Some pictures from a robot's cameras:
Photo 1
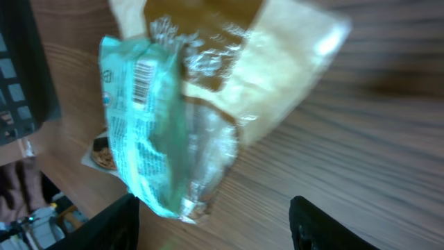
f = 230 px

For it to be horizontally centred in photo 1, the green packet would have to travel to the right.
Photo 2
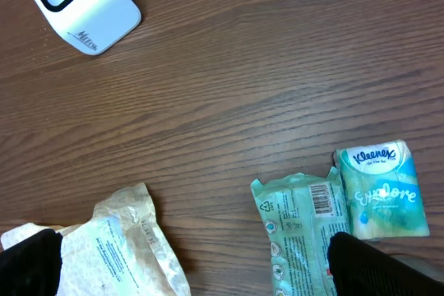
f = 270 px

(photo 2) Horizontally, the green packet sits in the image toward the right.
